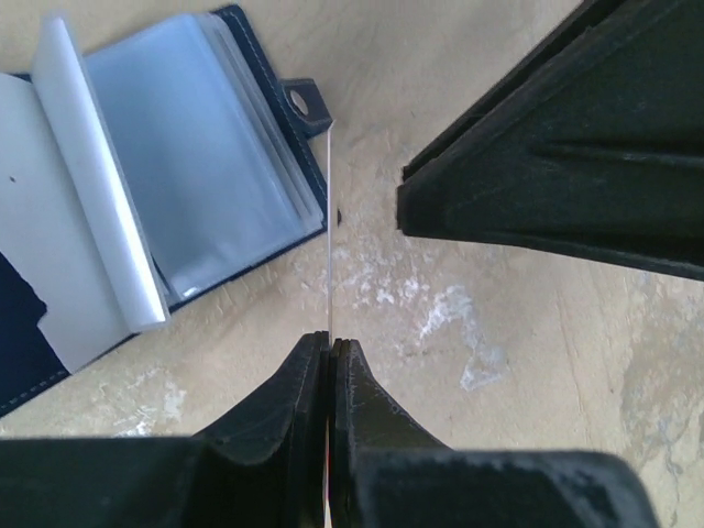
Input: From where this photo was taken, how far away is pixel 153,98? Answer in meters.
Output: 0.18m, roughly.
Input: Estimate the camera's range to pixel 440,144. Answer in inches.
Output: Its depth is about 5in.
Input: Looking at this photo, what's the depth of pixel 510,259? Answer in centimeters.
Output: About 25cm.
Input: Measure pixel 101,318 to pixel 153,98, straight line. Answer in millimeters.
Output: Somewhere around 85mm.
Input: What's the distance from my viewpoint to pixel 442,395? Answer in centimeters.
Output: It's 24cm away.
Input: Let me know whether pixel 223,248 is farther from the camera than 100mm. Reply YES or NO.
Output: YES.
